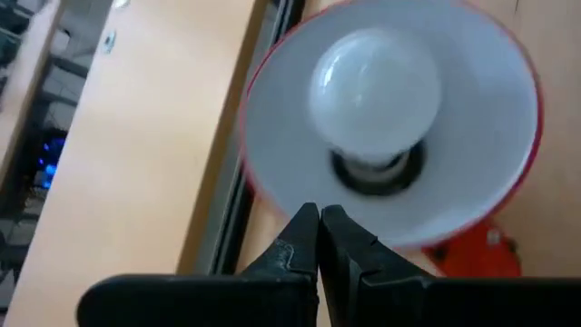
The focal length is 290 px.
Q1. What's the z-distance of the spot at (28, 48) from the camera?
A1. Around 1583 millimetres

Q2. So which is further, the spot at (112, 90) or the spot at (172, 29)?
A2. The spot at (112, 90)

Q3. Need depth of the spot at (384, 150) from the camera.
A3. Around 117 millimetres

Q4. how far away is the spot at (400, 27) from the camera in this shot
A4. Around 135 millimetres

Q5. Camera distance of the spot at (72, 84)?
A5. Around 2127 millimetres

